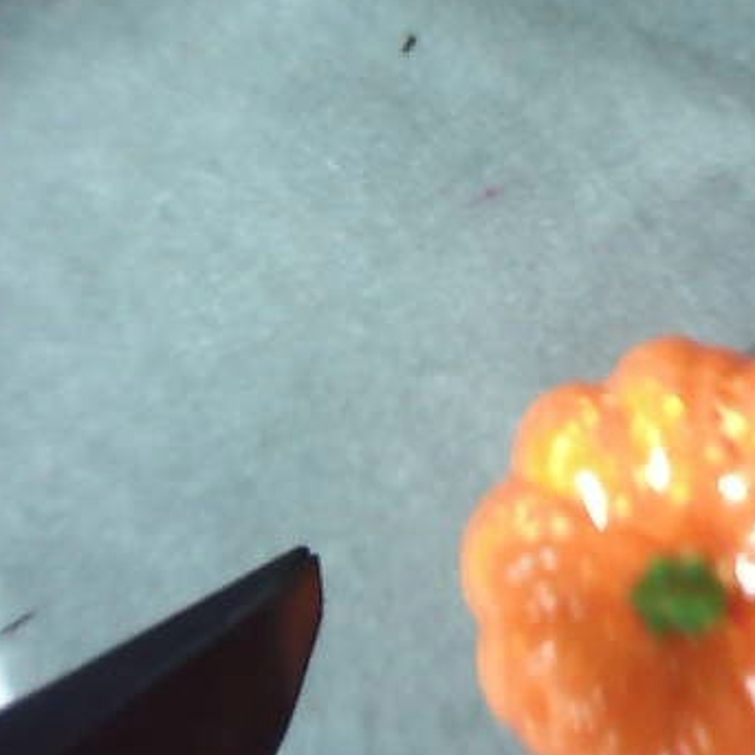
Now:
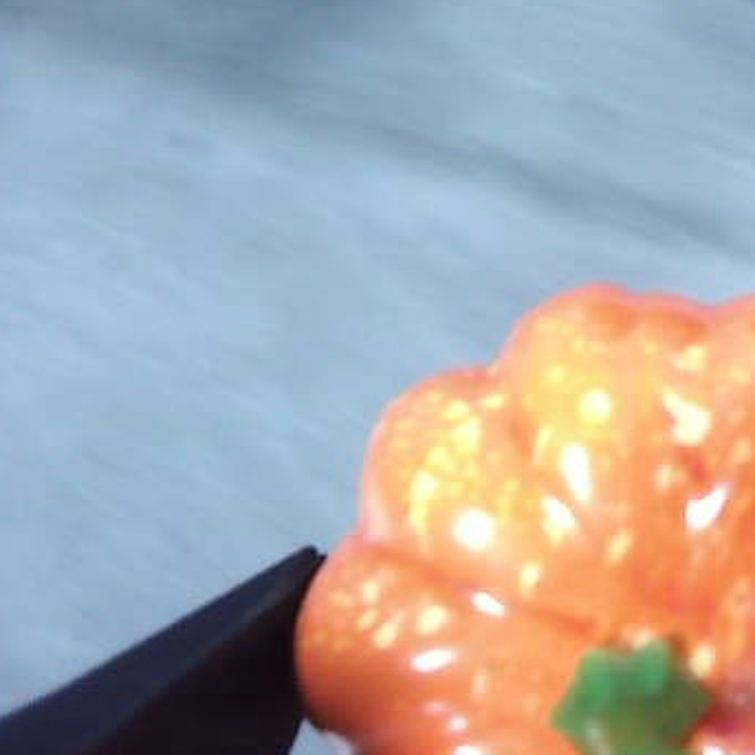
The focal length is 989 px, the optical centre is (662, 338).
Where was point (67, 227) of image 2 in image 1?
[268, 144]
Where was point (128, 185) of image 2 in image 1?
[340, 96]
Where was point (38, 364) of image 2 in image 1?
[227, 309]
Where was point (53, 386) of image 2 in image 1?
[242, 338]
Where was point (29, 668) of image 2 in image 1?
hidden
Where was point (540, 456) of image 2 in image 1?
moved
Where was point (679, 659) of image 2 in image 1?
moved
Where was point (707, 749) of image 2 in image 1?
moved
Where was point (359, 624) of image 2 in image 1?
moved
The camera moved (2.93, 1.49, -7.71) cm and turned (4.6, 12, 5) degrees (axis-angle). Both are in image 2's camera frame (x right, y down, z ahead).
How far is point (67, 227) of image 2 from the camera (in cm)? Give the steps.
In image 1: (268, 144)
Lens distortion: small
Corrected for the turn = (268, 144) rotated by (-4.6, -12, -5) degrees = (-6, 256)
Disparity in x = -6 - 67 = -73 px
Pixels from centre = -6 - 662 = -668 px
Depth = (focal length * move right - pixels from centre * move ahead) / disparity = (989 * 2.93 - (-668) * (-7.71)) / (-73) = (2897.77 - 5150.28) / (-73) = -2252.51 / (-73) = 30.9 cm
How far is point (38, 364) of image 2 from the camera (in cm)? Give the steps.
In image 1: (227, 309)
Lens distortion: small
Corrected for the turn = (227, 309) rotated by (-4.6, -12, -5) degrees = (-49, 443)
Disparity in x = -49 - 38 = -87 px
Pixels from centre = -49 - 662 = -711 px
Depth = (focal length * move right - pixels from centre * move ahead) / disparity = (989 * 2.93 - (-711) * (-7.71)) / (-87) = (2897.77 - 5481.81) / (-87) = -2584.04 / (-87) = 29.7 cm
